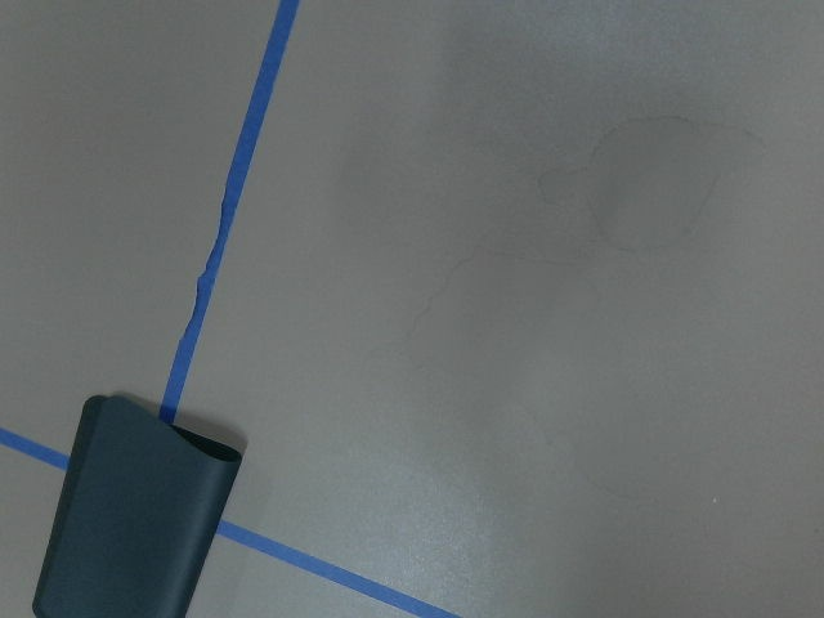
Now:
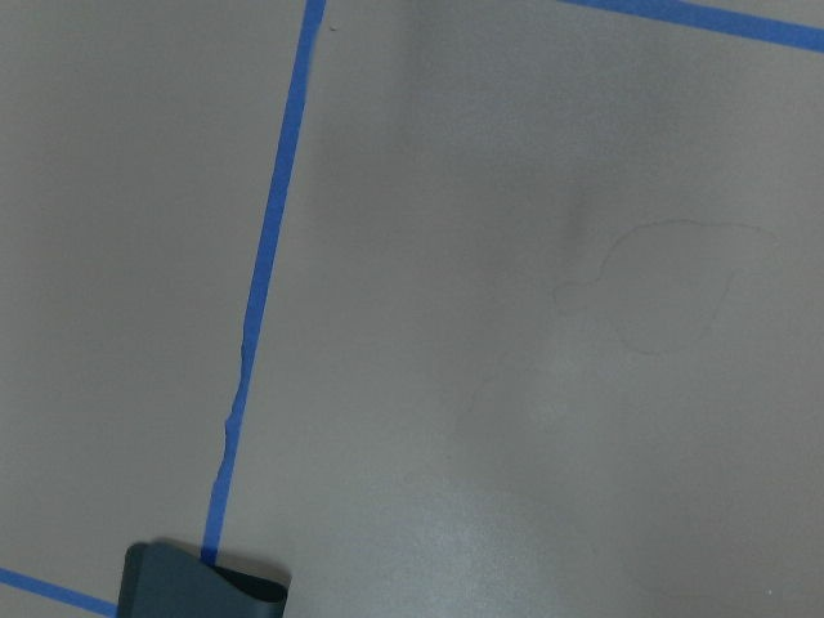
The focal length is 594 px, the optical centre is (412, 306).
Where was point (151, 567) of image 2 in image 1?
[107, 420]
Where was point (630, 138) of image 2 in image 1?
[634, 27]
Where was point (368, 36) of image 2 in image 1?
out of view
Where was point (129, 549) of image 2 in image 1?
[87, 401]
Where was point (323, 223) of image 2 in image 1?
[319, 84]
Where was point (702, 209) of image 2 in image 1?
[696, 107]
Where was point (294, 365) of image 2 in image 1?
[273, 227]
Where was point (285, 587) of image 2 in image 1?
[239, 453]
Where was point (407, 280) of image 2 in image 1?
[396, 151]
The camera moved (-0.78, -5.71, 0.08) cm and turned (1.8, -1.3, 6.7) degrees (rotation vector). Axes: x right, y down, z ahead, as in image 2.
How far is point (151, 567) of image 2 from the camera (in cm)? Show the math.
Same point in image 1: (107, 420)
Lens distortion: small
With the camera's turn undone = (107, 420) rotated by (-1.8, 1.3, -6.7) degrees = (138, 472)
Parallax in y = 472 - 567 = -95 px
Pixels from centre = 472 - 306 = 166 px
Depth = (focal length * move down - pixels from centre * move ahead) / parallax = (594 * (-5.71) - 166 * 0.08) / (-95) = (-3391.74 - 13.28) / (-95) = -3405.02 / (-95) = 35.8 cm
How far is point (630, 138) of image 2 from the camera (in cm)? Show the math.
Same point in image 1: (634, 27)
Lens distortion: small
With the camera's turn undone = (634, 27) rotated by (-1.8, 1.3, -6.7) degrees = (613, 23)
Parallax in y = 23 - 138 = -115 px
Pixels from centre = 23 - 306 = -283 px
Depth = (focal length * move down - pixels from centre * move ahead) / parallax = (594 * (-5.71) - (-283) * 0.08) / (-115) = (-3391.74 - (-22.64)) / (-115) = -3369.1 / (-115) = 29.3 cm
